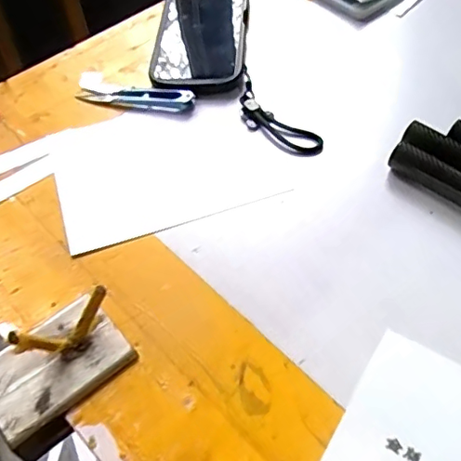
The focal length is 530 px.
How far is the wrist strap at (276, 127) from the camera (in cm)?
44.7
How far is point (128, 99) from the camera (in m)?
0.46
